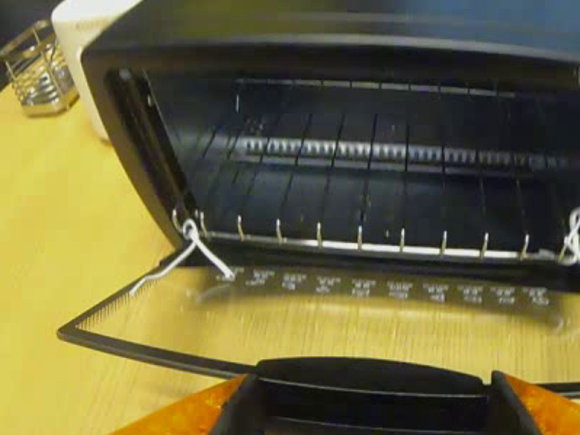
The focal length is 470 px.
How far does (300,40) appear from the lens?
0.426 feet

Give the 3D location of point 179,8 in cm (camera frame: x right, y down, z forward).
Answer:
(-4.7, -9.1, 16.1)

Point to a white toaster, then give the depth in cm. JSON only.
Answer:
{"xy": [103, 9], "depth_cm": 24.8}

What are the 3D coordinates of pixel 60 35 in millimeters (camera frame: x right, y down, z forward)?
(-165, -135, 270)

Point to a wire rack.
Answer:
(387, 178)

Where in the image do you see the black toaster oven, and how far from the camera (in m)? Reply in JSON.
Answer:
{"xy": [444, 22], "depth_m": 0.131}

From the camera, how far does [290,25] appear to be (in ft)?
0.450

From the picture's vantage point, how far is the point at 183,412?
12.0cm

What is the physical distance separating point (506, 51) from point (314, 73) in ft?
0.190

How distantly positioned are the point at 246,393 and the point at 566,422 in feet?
0.294

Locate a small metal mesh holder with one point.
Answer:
(37, 66)

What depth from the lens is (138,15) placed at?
0.162 metres

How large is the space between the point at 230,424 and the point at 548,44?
15.7cm

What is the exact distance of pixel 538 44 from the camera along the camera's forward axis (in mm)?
119

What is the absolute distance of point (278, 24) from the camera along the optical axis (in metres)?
0.139

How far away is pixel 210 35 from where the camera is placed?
0.454 feet

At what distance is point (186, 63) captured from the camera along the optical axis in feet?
0.461
